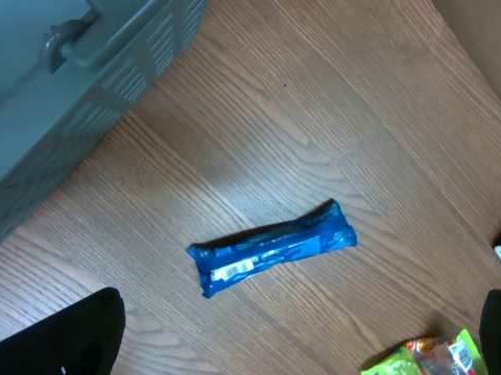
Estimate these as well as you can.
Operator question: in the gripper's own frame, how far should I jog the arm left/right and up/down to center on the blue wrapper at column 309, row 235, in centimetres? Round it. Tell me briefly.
Move 1 cm to the right and 15 cm down.
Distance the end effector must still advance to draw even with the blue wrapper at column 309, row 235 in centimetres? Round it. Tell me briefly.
The blue wrapper: 26 cm.
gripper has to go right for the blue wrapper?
Yep.
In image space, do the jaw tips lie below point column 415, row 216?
Yep.
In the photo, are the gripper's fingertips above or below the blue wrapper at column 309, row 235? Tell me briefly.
The gripper's fingertips appear below the blue wrapper at column 309, row 235 in the photo.
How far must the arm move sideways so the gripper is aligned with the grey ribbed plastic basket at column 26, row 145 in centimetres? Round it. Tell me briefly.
12 cm to the left.
